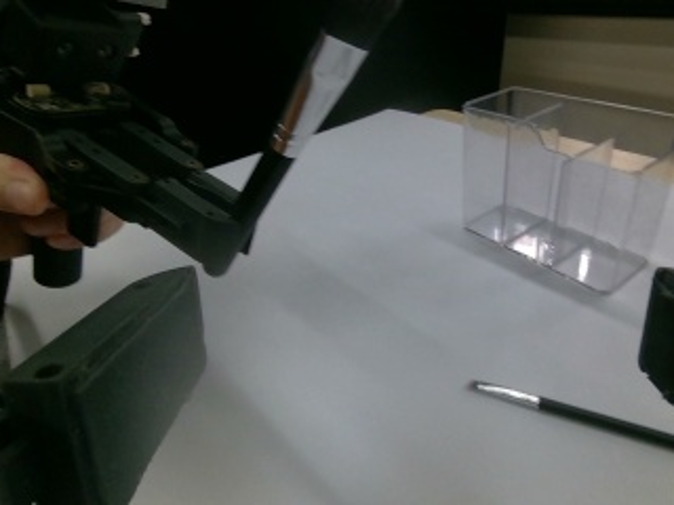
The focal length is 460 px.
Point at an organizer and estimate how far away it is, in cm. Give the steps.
Pixel: (578, 190)
Opposite edges: (465, 152), (663, 210)
Span in the image = √((663 - 465)² + (210 - 152)²) = 206 px
Physical span ≈ 13.2 cm
Depth = focal length × physical span / span in the image = 460 × 13.2 / 206 = 29.5 cm
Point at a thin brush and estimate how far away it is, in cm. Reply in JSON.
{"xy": [599, 419], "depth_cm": 21.5}
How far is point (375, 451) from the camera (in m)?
0.21
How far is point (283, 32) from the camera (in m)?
0.83
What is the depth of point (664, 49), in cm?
128.6
